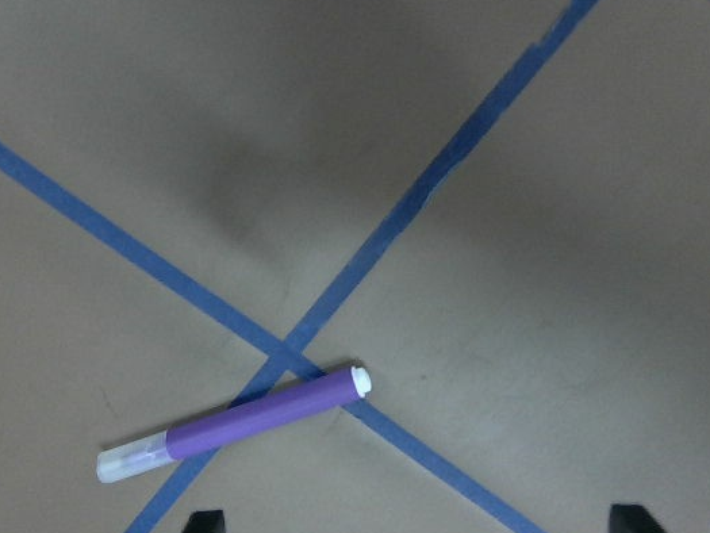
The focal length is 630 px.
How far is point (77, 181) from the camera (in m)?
0.26
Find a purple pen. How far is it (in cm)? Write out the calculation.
Location: (344, 387)
Edge pixels: (96, 471), (370, 378)
Size in pixels = √((370 − 96)² + (471 − 378)²) = 289 px
True size ≈ 13.7 cm
Depth = focal length × true size / size in pixels = 630 × 13.7 / 289 = 29.9 cm
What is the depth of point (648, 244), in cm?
27.9
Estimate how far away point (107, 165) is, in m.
0.26
